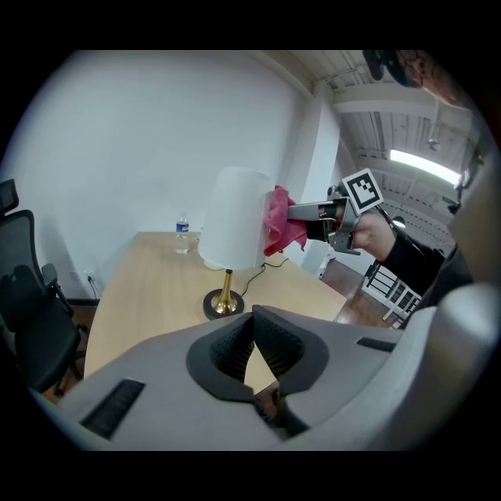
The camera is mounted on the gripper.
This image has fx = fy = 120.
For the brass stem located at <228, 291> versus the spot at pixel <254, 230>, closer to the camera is the spot at pixel <254, 230>.
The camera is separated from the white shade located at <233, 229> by 19.4 cm.
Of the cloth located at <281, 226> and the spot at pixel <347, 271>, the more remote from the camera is the spot at pixel <347, 271>.
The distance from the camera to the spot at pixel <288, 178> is 118.0 cm.
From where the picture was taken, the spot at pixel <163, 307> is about 28.4 cm away.
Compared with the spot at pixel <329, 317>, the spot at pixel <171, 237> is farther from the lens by 34.8 cm.
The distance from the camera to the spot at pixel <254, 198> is 18.6 cm.
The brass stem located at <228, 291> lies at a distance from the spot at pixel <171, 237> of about 67.1 cm.
